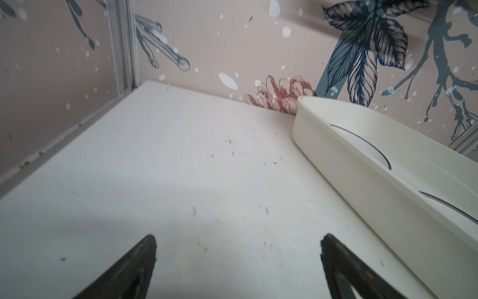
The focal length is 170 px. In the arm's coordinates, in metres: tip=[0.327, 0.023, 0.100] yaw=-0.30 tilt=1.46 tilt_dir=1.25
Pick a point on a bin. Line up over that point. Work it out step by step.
Bin: at (349, 168)
Going straight down, the gripper lands: below the picture
Error right in the picture: about 0.192 m
Error up in the picture: about 0.151 m
Picture right, in the arm's axes = (cos(yaw), sin(yaw)) = (cos(-0.30), sin(-0.30)) = (0.955, -0.296)
Picture up, in the arm's axes = (-sin(yaw), cos(yaw)) = (0.296, 0.955)
Move = error right * picture right + error up * picture up = 0.192 * (0.955, -0.296) + 0.151 * (0.296, 0.955) = (0.228, 0.087) m
New position = tip + move = (0.327, 0.023) + (0.228, 0.087) = (0.555, 0.110) m
Distance to move = sqrt(0.228^2 + 0.087^2) = 0.244 m
Lined up before moving (within 0.02 m)? 0.244 >= 0.02, so no
